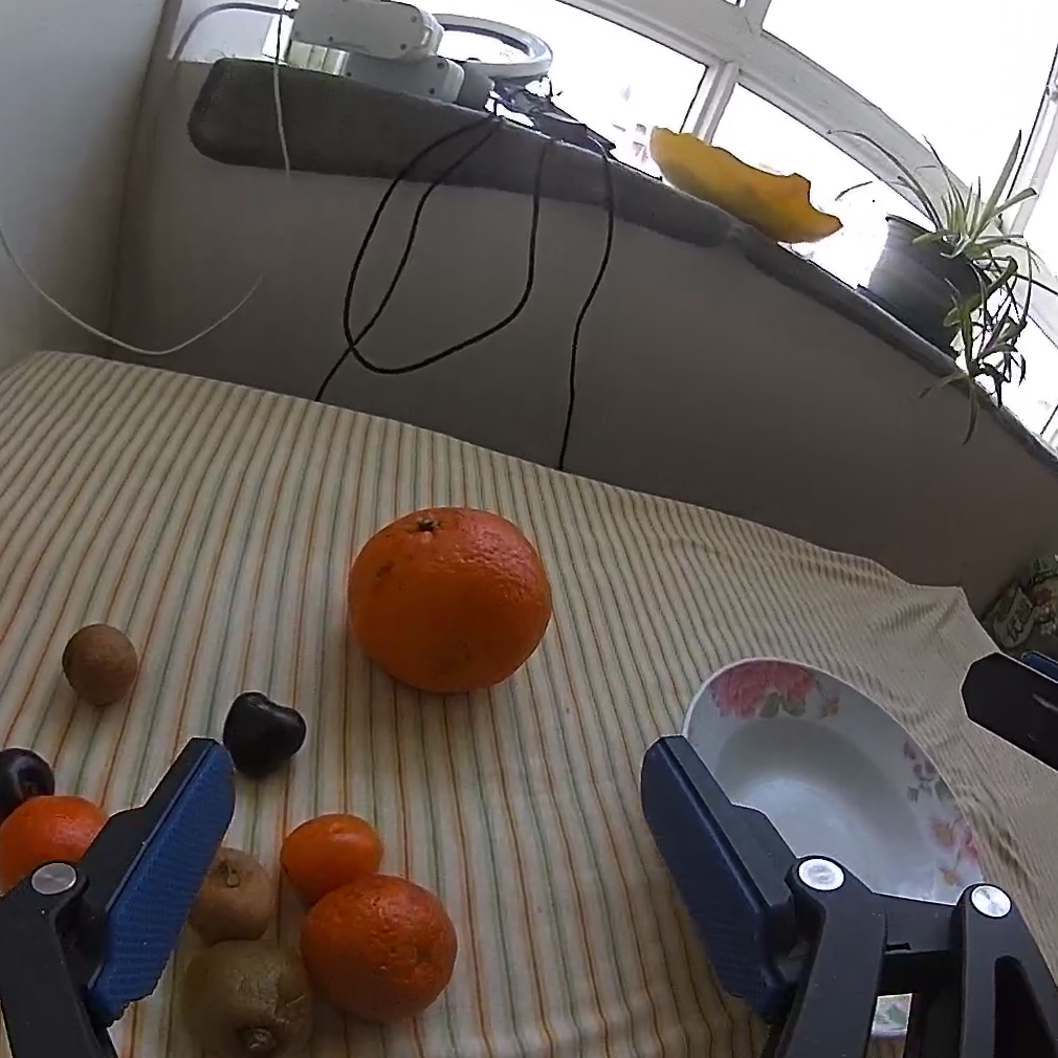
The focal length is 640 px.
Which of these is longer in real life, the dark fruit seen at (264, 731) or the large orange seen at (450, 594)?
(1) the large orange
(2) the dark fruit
1
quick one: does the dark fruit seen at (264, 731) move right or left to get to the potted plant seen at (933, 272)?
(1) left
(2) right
2
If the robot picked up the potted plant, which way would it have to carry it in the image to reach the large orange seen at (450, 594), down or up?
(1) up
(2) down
2
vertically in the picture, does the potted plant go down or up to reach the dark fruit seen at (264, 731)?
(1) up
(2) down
2
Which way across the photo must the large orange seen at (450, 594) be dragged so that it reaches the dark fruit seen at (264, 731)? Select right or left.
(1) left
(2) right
1
